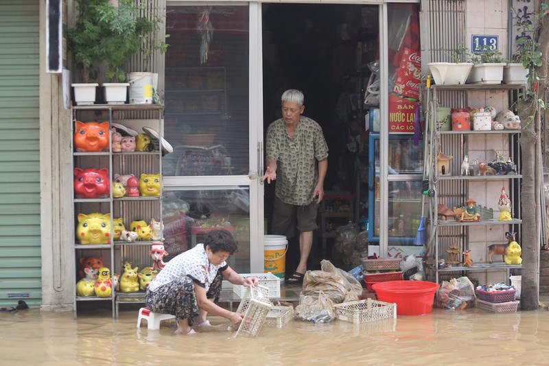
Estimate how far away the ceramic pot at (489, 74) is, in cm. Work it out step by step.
Opposite edges: (469, 73), (503, 73)
Real size ≈ 33.6 cm
Size in the image = 503 − 469 = 34 px
Focal length ≈ 1500 px
Distance from the camera = focal length × real size / size in the image = 1500 × 33.6 / 34 = 1482.4 cm
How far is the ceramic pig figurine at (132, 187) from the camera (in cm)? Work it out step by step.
Opposite edges: (132, 175), (133, 197)
Real size ≈ 20.5 cm
Size in the image = √((133 − 132)² + (197 − 175)²) = 22 px
Distance from the camera = focal length × real size / size in the image = 1500 × 20.5 / 22 = 1397.7 cm
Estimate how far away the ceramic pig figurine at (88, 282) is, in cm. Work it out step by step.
Opposite edges: (89, 267), (84, 296)
Real size ≈ 28.0 cm
Size in the image = √((89 − 84)² + (296 − 267)²) = 29 px
Distance from the camera = focal length × real size / size in the image = 1500 × 28.0 / 29 = 1448.3 cm
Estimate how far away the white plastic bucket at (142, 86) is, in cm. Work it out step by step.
Opposite edges: (140, 72), (140, 104)
Real size ≈ 30.5 cm
Size in the image = 104 − 72 = 32 px
Distance from the camera = focal length × real size / size in the image = 1500 × 30.5 / 32 = 1429.7 cm
